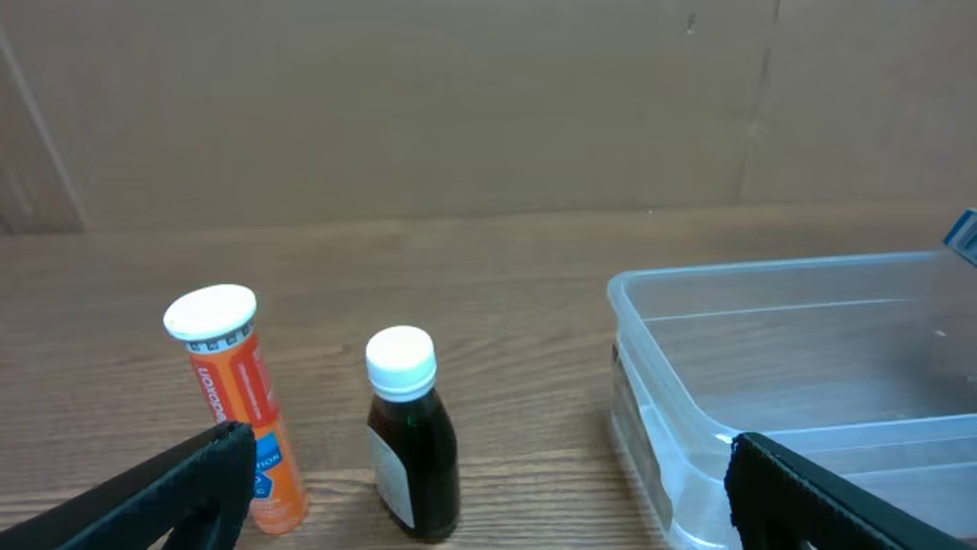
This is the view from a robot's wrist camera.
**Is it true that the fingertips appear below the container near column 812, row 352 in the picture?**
Yes.

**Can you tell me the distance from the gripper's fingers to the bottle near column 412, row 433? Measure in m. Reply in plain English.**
I estimate 0.134 m.

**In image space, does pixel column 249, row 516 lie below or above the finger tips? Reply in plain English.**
Pixel column 249, row 516 appears below the finger tips in the image.

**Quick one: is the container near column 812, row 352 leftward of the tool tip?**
No.

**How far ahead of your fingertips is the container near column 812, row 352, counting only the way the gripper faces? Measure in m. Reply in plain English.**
Estimated 0.211 m.

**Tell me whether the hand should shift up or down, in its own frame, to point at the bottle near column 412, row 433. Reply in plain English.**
In gripper coordinates, the vertical direction toward the bottle near column 412, row 433 is down.

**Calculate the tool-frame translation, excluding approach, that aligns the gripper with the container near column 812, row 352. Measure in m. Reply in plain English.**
Move the gripper 0.222 m to the right and 0.123 m down.

